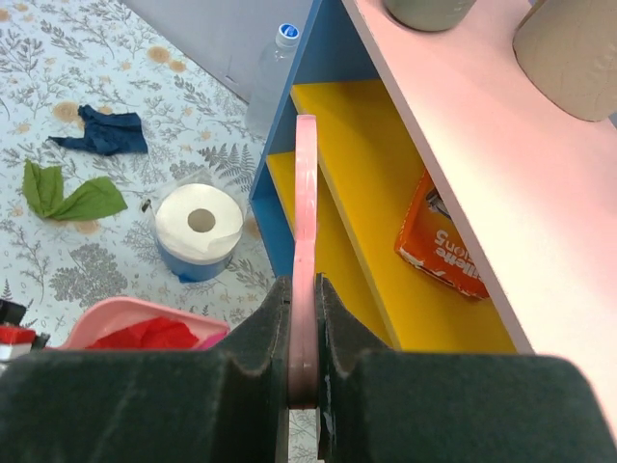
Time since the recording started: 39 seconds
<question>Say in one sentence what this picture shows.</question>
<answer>A dark gripper holds a long pink object above a floral-patterned surface, next to a colourful set of shelves.</answer>
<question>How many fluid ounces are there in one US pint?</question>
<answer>16 fluid ounces</answer>
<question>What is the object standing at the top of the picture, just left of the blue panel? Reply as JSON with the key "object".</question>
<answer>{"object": "clear plastic bottle with a blue cap"}</answer>
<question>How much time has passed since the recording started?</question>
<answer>39 seconds</answer>
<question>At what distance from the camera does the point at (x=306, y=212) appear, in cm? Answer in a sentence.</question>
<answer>Measured from the camera, the point at (x=306, y=212) is 16.2 cm away.</answer>
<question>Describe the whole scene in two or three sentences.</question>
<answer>The view looks down past a dark gripper holding a slim pink object. On the left, a floral-patterned surface holds pieces of cloth, a white roll, a bottle and a pink container with something red in it. On the right are pink and yellow shelves with a blue side, holding an orange packet and two cylindrical containers.</answer>
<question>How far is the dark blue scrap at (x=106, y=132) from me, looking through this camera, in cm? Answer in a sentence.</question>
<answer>The camera is separated from the dark blue scrap at (x=106, y=132) by 59.1 cm.</answer>
